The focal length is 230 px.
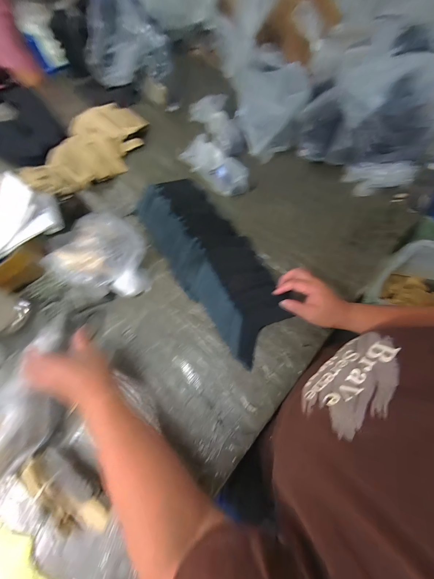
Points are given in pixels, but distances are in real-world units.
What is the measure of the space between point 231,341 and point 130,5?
81.5 centimetres

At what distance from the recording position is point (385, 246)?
0.49 meters

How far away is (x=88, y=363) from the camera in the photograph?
33.6 centimetres

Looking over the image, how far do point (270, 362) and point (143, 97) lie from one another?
848 millimetres

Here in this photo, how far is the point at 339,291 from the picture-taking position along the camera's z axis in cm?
47.1

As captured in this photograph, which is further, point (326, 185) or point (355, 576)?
point (326, 185)

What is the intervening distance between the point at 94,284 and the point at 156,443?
309 mm

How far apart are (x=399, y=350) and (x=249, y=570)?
25.2 cm

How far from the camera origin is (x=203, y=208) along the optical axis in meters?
0.52

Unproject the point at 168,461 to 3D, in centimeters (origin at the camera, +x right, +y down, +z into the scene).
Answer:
(-6.2, 22.0, 29.5)

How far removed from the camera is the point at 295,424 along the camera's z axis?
27.5 centimetres

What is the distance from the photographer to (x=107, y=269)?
45.1 centimetres

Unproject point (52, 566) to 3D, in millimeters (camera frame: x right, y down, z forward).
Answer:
(-232, 389, 323)

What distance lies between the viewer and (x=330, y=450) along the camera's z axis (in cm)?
21.4

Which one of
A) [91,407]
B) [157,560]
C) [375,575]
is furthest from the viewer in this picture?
[91,407]

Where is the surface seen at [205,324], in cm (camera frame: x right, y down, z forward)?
(-2.3, 6.9, 45.0)

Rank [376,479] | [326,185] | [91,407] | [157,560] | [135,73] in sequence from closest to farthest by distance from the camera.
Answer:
1. [376,479]
2. [157,560]
3. [91,407]
4. [326,185]
5. [135,73]

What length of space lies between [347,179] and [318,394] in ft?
1.75

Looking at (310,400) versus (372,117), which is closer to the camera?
(310,400)

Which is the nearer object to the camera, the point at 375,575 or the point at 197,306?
the point at 375,575

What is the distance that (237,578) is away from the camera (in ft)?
0.64

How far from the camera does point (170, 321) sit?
456 mm

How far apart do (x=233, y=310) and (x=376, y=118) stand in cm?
48.0
